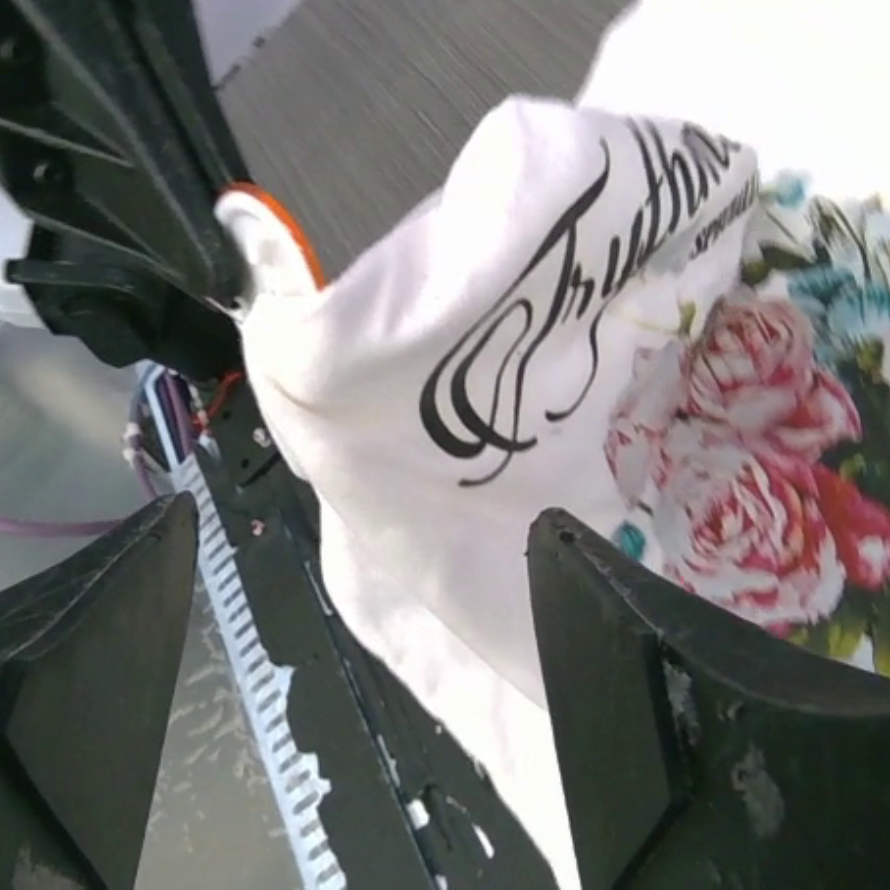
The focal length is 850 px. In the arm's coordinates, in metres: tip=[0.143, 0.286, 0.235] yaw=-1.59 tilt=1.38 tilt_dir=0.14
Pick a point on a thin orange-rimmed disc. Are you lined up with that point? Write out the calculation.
Thin orange-rimmed disc: pixel (246, 189)
Where the gripper would land if lowered vertically: (733, 675)
Offset right in the picture ~ -0.017 m
Offset up in the picture ~ 0.071 m
Picture right, in the arm's axes = (cos(yaw), sin(yaw)) = (cos(-1.59), sin(-1.59)) = (-0.019, -1.000)
Picture up, in the arm's axes = (-sin(yaw), cos(yaw)) = (1.000, -0.019)
Move = offset right * picture right + offset up * picture up = -0.017 * (-0.019, -1.000) + 0.071 * (1.000, -0.019) = (0.071, 0.016) m
New position = tip + move = (0.143, 0.286) + (0.071, 0.016) = (0.214, 0.302) m
Length of the move = sqrt(0.071**2 + 0.016**2) = 0.073 m
Lined up (within 0.02 m)? 0.073 >= 0.02, so no
